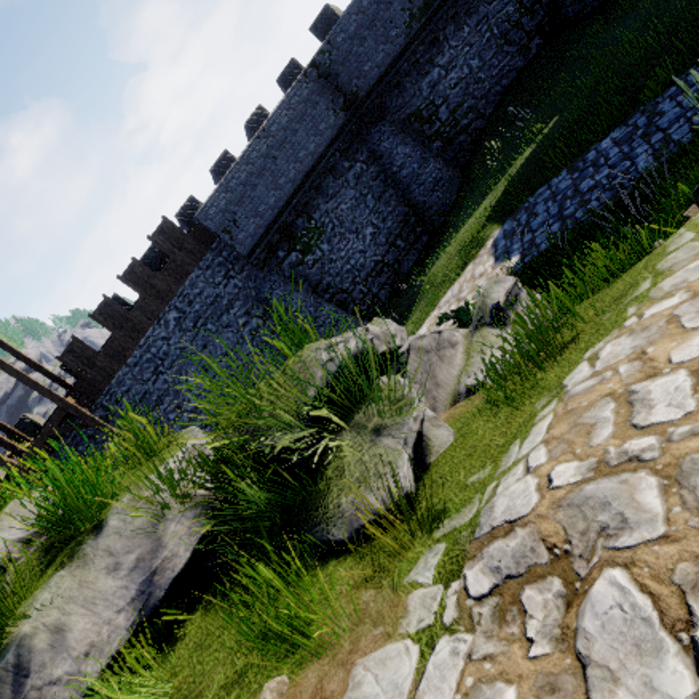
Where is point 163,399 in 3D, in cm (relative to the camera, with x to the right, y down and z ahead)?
(-787, 213, 2062)

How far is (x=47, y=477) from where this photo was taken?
4.19 m

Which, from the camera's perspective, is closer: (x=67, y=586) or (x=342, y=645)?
(x=342, y=645)

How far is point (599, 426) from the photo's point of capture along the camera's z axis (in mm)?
2436

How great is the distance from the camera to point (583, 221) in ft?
35.5

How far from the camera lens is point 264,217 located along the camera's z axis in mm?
21611

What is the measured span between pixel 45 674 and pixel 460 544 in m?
2.82

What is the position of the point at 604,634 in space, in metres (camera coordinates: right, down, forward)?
(0.81, 0.93, 1.68)

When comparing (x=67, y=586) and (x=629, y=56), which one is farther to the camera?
(x=629, y=56)

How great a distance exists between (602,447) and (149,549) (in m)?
3.22

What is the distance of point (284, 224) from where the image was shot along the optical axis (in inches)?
884

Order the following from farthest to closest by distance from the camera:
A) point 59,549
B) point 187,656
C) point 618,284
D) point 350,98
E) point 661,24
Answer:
1. point 350,98
2. point 661,24
3. point 618,284
4. point 59,549
5. point 187,656

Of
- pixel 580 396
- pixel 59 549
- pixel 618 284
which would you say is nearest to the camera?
pixel 580 396

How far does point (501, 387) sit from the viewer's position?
13.2 feet

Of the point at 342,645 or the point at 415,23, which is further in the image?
the point at 415,23

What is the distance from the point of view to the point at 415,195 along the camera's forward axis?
23727mm

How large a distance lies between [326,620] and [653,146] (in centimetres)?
1116

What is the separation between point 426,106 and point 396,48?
8.60 ft

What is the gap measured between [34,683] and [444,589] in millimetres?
2743

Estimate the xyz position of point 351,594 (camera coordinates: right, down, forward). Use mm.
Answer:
(3, 1372, 2767)

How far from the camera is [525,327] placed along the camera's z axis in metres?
4.26

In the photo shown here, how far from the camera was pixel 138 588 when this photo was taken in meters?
3.55

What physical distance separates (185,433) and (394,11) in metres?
20.6
